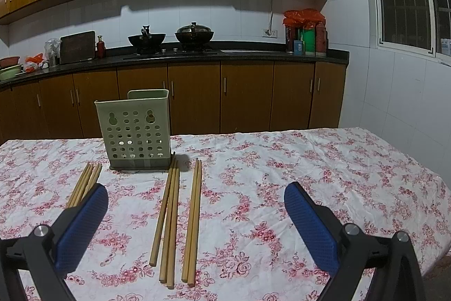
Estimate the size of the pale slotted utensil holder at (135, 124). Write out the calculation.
True size ≈ 15.7 cm
Opposite edges: (131, 90), (134, 169)
Apparent size = √((134 − 131)² + (169 − 90)²) = 79 px
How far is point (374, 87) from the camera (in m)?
1.216
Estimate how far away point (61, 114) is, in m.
1.551
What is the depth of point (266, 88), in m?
1.581
